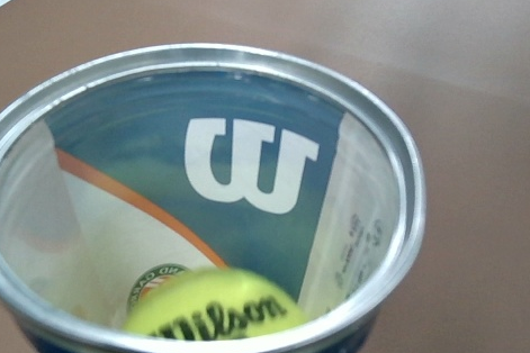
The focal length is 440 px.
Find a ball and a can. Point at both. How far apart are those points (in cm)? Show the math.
Ball: at (213, 311), depth ≈ 14.8 cm
Can: at (253, 156), depth ≈ 13.8 cm
Difference in the image plane ≈ 5.3 cm
Depth difference = 14.8 - 13.8 = 1.0 cm
Straight-line distance = √(difference in the image plane² + depth difference²) = √(5.3² + 1.0²) = 5.4 cm
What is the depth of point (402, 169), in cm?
10.5
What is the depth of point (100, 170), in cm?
13.3
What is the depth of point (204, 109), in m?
0.132
